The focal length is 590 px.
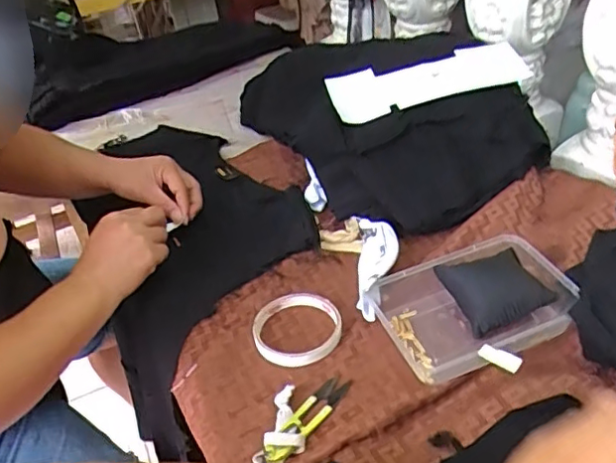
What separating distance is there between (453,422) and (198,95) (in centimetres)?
77.2

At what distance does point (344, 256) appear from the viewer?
2.149ft

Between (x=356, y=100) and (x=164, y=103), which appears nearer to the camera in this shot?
(x=356, y=100)

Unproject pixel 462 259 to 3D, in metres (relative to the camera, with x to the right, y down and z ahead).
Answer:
(0.155, 0.028, 0.587)

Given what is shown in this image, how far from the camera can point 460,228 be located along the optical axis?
0.642 meters

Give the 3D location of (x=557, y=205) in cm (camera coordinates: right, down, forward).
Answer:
(28.4, -3.0, 66.5)

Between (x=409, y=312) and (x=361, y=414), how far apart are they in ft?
0.419

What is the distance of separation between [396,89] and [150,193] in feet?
1.046

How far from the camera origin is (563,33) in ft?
3.579

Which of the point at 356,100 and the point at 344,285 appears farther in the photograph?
the point at 356,100

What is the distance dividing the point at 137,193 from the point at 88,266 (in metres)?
0.135

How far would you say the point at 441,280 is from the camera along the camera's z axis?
58.0cm

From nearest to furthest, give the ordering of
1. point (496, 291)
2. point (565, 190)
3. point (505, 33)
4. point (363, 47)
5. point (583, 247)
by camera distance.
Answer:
point (496, 291) < point (583, 247) < point (565, 190) < point (505, 33) < point (363, 47)

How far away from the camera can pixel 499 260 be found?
0.576 meters

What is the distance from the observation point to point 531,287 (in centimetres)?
52.9

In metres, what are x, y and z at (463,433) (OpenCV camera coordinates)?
(0.130, 0.169, 0.489)

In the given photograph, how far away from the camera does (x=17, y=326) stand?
518 millimetres

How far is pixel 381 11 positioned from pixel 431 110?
0.446 metres

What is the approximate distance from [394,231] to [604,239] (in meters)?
0.218

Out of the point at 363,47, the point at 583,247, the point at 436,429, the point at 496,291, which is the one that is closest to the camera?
the point at 436,429

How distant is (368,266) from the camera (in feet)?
2.062

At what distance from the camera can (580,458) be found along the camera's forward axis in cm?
35.8

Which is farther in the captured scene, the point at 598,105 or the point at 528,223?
the point at 598,105
